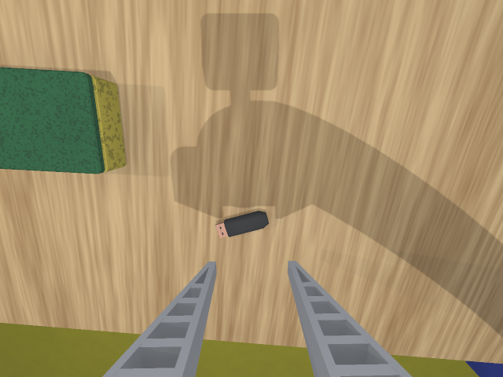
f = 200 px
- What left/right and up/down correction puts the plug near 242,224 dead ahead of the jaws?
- left by 8 mm / up by 7 mm
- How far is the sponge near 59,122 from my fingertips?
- 164 mm
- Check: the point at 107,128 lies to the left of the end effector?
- yes
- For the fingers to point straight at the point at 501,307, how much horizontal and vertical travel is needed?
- right by 270 mm / down by 95 mm
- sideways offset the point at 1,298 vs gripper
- left by 270 mm
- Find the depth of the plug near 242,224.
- 186 mm
